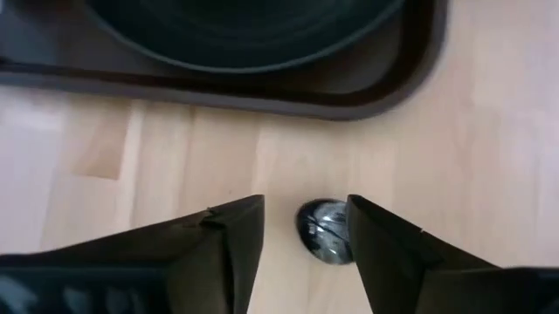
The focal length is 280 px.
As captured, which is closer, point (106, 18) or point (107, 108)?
point (106, 18)

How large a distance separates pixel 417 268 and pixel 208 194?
14.8cm

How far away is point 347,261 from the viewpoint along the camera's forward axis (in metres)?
0.17

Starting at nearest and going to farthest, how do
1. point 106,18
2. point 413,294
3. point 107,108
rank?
point 413,294 → point 106,18 → point 107,108

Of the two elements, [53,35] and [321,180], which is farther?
[53,35]

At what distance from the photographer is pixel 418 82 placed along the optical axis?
0.17 m

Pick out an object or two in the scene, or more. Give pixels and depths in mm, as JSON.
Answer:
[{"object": "shiny spoon bowl", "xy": [324, 231], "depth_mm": 165}]

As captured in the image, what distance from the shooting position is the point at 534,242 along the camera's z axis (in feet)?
0.56

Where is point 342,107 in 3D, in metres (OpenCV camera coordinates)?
(0.036, -0.031, 0.168)

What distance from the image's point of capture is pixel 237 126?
19.0cm

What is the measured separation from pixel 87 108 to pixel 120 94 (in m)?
0.04

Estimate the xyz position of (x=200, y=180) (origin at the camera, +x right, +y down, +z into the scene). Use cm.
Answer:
(-5.4, 1.4, 18.8)

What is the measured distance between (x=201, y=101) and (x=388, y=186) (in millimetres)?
130

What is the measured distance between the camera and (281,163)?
7.33 inches

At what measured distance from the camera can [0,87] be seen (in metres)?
0.20

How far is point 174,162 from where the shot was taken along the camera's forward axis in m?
0.19

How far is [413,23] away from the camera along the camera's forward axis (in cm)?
18.3

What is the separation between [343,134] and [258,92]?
2.42 inches
